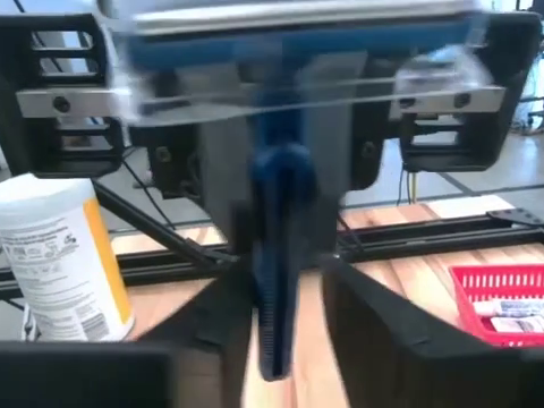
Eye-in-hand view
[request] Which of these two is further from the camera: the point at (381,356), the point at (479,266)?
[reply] The point at (479,266) is more distant.
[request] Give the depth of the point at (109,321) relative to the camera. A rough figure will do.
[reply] The camera is 17 in from the point at (109,321).
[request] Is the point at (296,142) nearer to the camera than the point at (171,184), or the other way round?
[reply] The point at (296,142) is closest.
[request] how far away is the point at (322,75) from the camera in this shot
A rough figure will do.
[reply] It's roughly 3 in from the lens.
